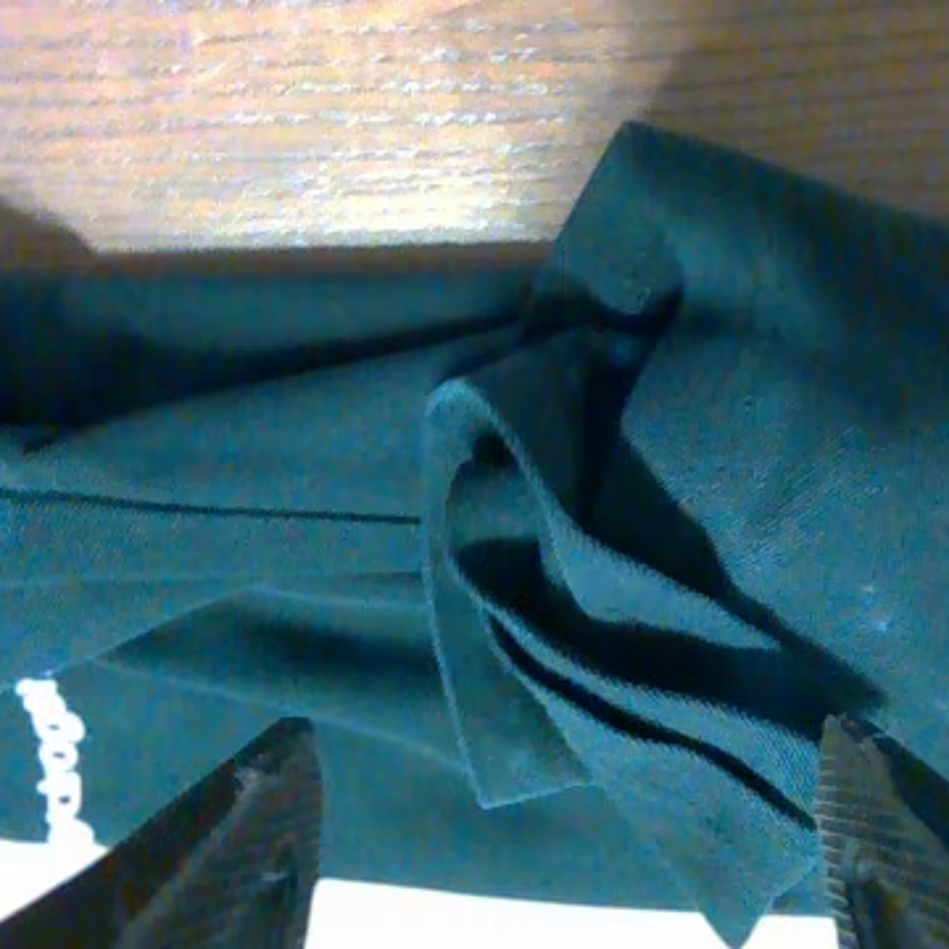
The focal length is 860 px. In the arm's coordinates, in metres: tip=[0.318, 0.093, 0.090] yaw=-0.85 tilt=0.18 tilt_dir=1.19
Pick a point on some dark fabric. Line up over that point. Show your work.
Dark fabric: pixel (844, 457)
Spot straight below the gripper: (594, 571)
Offset right in the image ≈ 0.041 m
Offset up in the image ≈ 0.024 m
Image right, in the arm's axes = (cos(yaw), sin(yaw)) = (cos(-0.85), sin(-0.85)) = (0.660, -0.751)
Image up, in the arm's axes = (-sin(yaw), cos(yaw)) = (0.751, 0.660)
Move = offset right · image right + offset up · image up = 0.041 · (0.660, -0.751) + 0.024 · (0.751, 0.660) = (0.045, -0.015) m
New position = tip + move = (0.318, 0.093) + (0.045, -0.015) = (0.363, 0.078) m
Distance to move = √(0.045² + (-0.015)²) = 0.047 m
Lined up before moving (within 0.02 m)? 0.047 ≥ 0.02, so no
